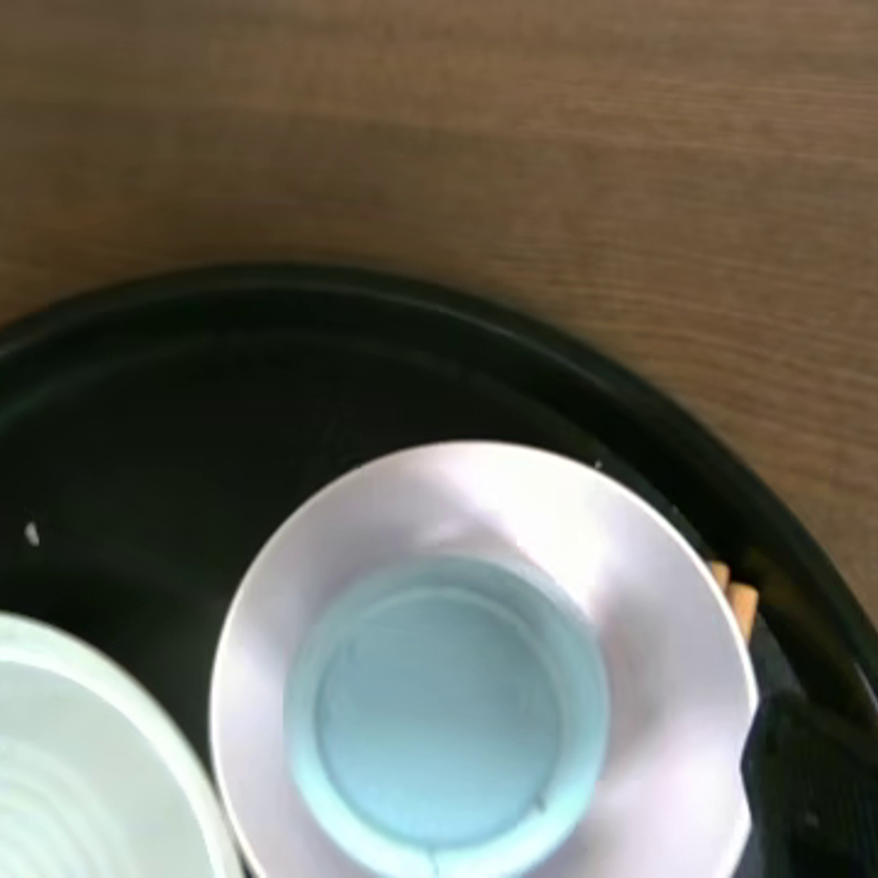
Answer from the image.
the light-blue cup at <445, 686> ahead of fingertips along the approach axis (cm) = 9.1
the shallow black tray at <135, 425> left-right relation to gripper = left
the light-blue cup at <445, 686> sideways correction (cm; positive means right) = +2.4
